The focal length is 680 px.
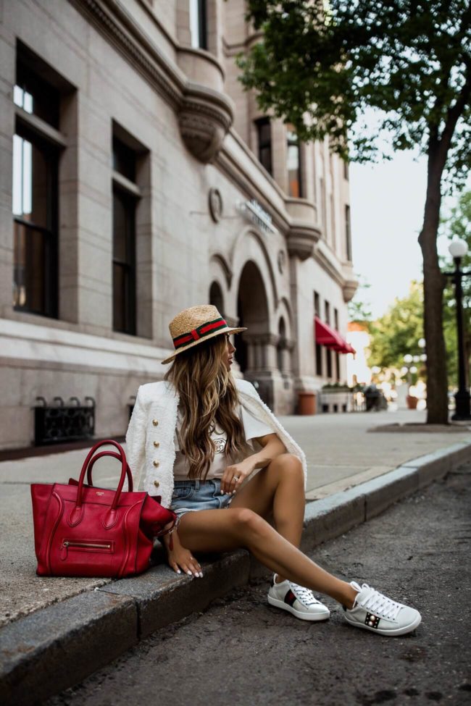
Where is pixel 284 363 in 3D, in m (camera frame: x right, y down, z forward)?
(1.75, 0.36, 24.28)

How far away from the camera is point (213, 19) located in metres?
16.8

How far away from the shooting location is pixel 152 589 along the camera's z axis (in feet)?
9.19

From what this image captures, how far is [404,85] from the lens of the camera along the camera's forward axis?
41.3ft

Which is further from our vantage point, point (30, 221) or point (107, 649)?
point (30, 221)

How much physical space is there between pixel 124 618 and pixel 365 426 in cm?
1345

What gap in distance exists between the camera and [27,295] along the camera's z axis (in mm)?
10086

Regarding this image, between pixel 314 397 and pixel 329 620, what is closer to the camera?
pixel 329 620

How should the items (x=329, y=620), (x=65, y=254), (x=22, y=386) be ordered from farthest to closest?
(x=65, y=254), (x=22, y=386), (x=329, y=620)

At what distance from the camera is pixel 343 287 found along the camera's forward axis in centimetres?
3647

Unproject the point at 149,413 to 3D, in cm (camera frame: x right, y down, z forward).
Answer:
(-42, 30, 331)

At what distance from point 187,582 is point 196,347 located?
113cm

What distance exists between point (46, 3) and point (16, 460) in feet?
21.7

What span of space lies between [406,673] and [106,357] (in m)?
9.18

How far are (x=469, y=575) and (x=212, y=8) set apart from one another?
16478mm

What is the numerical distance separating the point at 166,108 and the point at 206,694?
13626 mm

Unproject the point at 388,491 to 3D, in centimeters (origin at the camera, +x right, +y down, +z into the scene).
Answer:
(133, 120, 588)

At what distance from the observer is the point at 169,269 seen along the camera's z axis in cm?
1417

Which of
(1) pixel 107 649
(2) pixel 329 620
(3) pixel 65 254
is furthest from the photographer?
(3) pixel 65 254

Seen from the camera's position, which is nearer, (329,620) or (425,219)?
(329,620)

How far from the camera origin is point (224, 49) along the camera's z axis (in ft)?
82.9

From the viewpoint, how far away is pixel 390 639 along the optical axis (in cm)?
280

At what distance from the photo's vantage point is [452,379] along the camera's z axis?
69.1 meters
